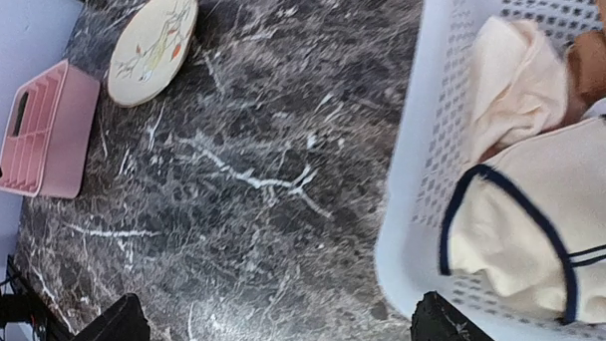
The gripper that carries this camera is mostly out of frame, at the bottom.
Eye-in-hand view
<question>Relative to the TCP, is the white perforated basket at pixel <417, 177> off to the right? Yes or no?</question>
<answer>Yes.</answer>
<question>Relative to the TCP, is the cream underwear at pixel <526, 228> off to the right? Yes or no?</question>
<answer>Yes.</answer>
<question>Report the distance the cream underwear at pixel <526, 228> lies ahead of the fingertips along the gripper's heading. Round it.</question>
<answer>Close to 6 cm.</answer>
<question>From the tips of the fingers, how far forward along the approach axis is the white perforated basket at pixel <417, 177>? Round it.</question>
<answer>Still 9 cm.</answer>
